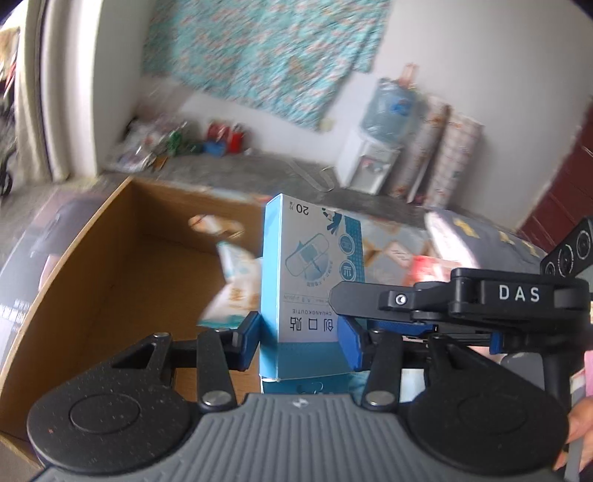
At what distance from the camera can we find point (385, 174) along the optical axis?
170.4cm

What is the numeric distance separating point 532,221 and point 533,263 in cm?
239.1

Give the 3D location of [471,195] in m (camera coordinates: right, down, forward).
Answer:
(1.529, -0.518, 2.109)

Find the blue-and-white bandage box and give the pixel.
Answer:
(310, 282)

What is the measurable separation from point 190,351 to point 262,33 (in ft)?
5.762

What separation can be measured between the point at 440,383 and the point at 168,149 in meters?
1.757

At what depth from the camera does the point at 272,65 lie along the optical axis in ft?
4.539

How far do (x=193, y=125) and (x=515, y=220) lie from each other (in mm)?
3150

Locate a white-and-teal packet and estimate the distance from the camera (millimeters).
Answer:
(235, 289), 340 millimeters

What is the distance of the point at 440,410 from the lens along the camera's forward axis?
0.054 meters

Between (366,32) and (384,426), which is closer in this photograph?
(384,426)

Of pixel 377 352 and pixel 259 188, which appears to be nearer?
pixel 377 352

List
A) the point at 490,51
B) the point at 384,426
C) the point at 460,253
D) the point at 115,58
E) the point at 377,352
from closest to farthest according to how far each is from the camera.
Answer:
the point at 384,426 < the point at 377,352 < the point at 460,253 < the point at 115,58 < the point at 490,51

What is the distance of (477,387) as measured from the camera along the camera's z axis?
59 mm

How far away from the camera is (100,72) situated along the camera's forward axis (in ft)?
2.832

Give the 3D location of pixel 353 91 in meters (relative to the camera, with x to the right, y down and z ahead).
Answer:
(0.340, -1.035, 1.530)

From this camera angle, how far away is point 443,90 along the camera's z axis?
4.867 feet

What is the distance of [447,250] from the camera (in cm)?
60.1

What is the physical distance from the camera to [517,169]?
1.898 meters
